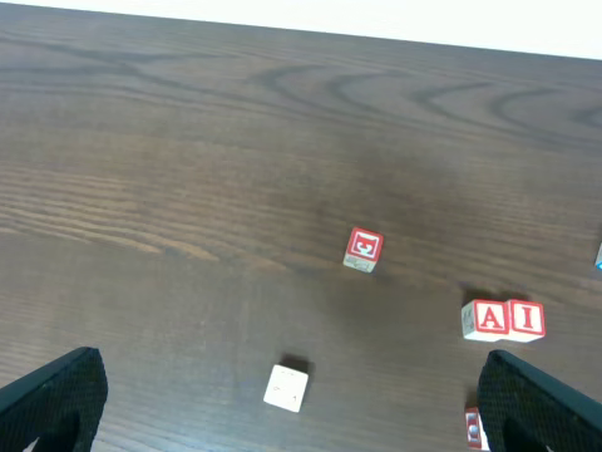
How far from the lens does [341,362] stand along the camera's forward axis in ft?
1.233

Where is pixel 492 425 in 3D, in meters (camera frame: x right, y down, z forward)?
(0.042, 0.044, 0.091)

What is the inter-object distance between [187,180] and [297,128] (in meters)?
0.144

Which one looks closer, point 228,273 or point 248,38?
point 228,273

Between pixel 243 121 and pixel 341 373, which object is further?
pixel 243 121

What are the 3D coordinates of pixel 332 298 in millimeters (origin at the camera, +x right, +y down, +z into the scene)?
(31, 71, 401)

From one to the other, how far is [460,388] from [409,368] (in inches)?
1.88

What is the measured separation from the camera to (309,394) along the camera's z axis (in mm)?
363

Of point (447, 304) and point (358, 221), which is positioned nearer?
point (447, 304)

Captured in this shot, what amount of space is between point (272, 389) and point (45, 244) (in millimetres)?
282

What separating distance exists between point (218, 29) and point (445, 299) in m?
0.455

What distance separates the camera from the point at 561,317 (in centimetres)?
40.0

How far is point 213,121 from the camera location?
0.491 meters

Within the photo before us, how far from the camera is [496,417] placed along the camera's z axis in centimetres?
8.9

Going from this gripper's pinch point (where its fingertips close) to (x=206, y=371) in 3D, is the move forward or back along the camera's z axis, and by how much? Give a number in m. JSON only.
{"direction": "forward", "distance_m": 0.273}

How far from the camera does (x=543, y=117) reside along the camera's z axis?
505 mm

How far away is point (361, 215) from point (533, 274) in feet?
0.599

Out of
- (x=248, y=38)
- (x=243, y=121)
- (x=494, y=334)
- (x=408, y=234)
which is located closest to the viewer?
(x=494, y=334)

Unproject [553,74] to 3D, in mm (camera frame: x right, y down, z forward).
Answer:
(330, -197, 537)

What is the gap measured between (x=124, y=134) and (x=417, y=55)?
38.9 cm

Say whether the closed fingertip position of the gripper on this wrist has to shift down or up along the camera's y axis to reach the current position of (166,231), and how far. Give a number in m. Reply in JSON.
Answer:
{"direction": "up", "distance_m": 0.028}

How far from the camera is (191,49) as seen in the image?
54.1cm

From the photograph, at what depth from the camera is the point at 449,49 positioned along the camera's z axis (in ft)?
1.810

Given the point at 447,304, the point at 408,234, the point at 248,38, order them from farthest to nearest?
the point at 248,38 → the point at 408,234 → the point at 447,304

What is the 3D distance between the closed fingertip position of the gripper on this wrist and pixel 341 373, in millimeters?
297

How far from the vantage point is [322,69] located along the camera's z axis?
1.740 ft

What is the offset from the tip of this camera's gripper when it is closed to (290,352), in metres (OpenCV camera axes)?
(-0.006, 0.083, 0.283)
